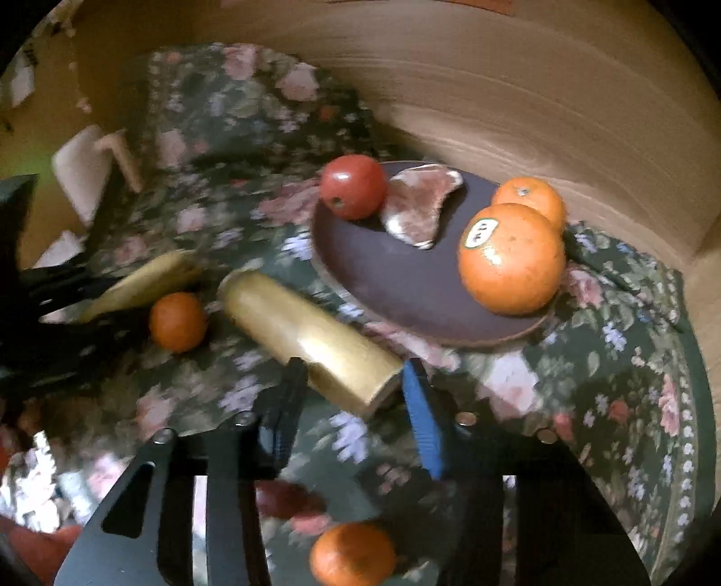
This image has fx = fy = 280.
Q: Camera-to-plate at pixel [404, 288] range (inches)?
A: Approximately 6.8 inches.
Q: Camera-to-small orange at pixel [177, 321] range (inches)?
A: Approximately 5.3 inches.
Q: Camera-to-point [235, 336] range (inches)?
A: Approximately 6.2 inches.
Q: Camera-to-point [143, 301] range (inches)?
A: Approximately 5.6 inches.
